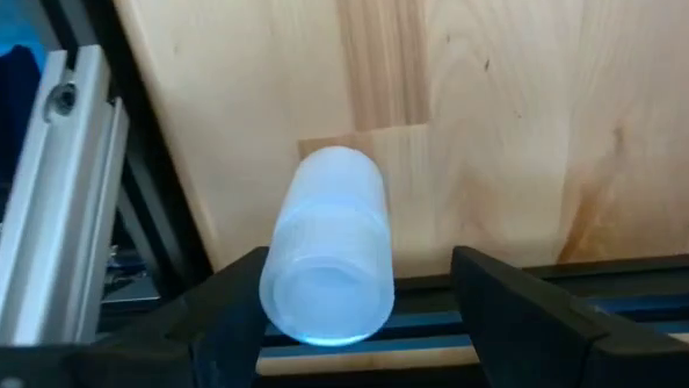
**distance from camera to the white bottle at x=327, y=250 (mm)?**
around 84 mm

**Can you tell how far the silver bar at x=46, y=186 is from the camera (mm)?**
around 104 mm

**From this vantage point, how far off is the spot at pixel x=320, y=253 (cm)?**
around 8.3 cm

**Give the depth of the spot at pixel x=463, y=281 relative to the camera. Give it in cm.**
around 10.5 cm

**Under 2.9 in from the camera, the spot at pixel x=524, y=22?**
no

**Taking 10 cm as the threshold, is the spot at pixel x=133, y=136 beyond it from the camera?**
yes

